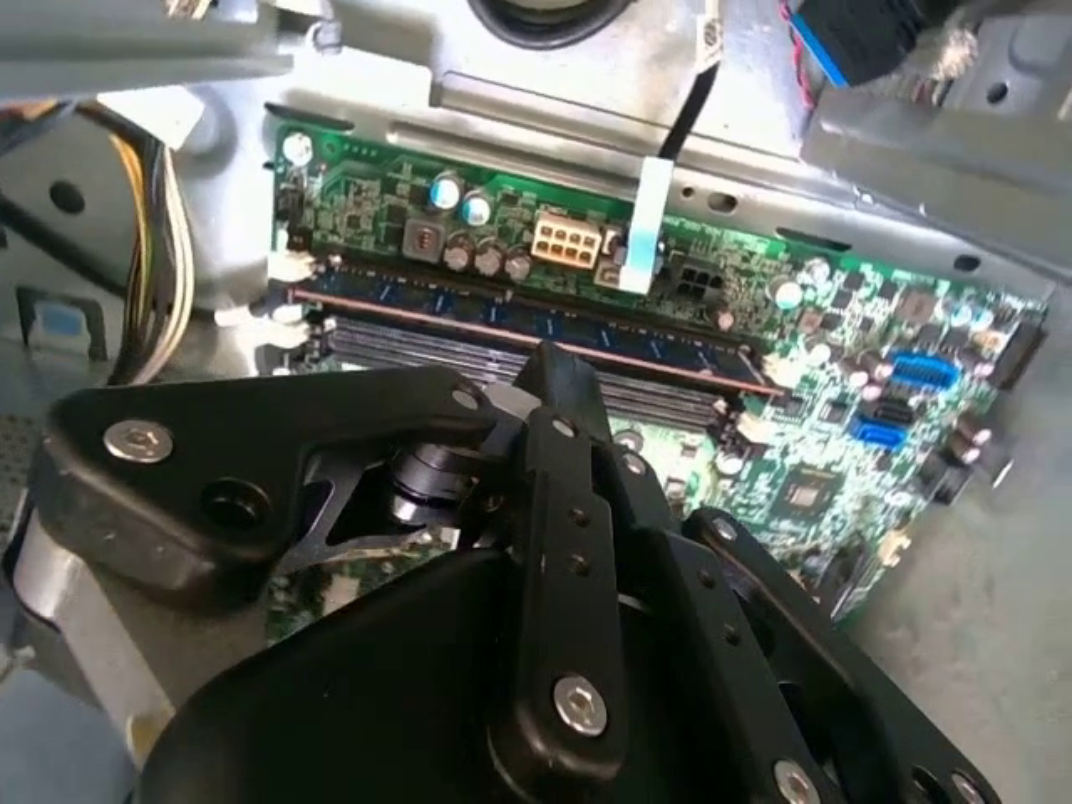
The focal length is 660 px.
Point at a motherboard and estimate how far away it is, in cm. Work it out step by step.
Position in the image: (806, 389)
Edge pixels: (305, 307), (1004, 473)
Apparent span = √((1004 - 305)² + (473 - 307)²) = 718 px
Real span ≈ 23.5 cm
Depth = focal length · real span / apparent span = 660 · 23.5 / 718 = 21.6 cm
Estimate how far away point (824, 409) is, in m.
0.228
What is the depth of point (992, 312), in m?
0.210
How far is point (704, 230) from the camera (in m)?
0.198
